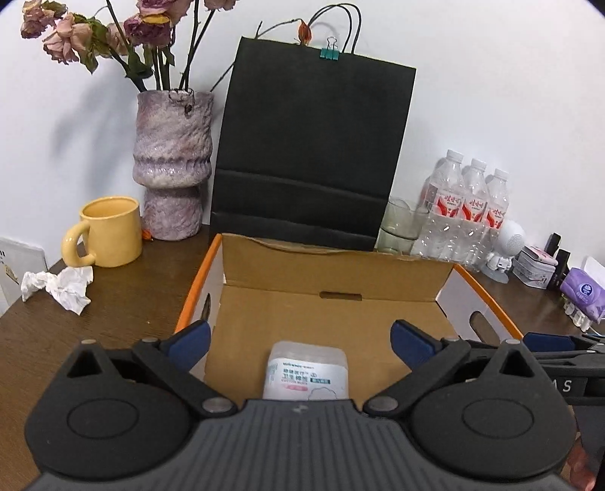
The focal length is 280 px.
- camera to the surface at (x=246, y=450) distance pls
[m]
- Somewhere near 0.044m.
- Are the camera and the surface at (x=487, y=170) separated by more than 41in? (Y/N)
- N
